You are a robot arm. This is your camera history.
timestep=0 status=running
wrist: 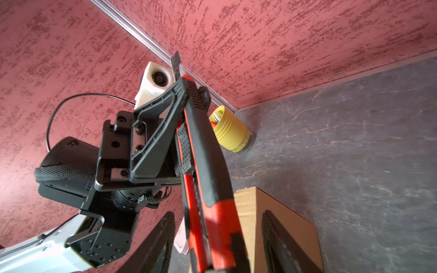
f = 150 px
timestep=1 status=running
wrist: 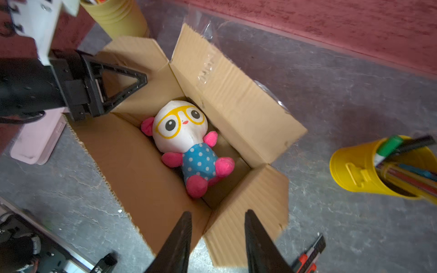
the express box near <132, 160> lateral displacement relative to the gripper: left 4.8 inches
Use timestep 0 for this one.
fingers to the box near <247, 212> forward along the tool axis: 3.1 inches
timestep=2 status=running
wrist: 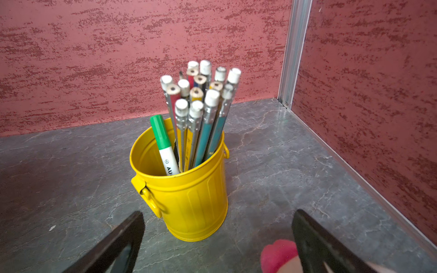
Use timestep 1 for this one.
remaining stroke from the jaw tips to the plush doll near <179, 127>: 8.5 inches
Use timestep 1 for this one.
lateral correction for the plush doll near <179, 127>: left
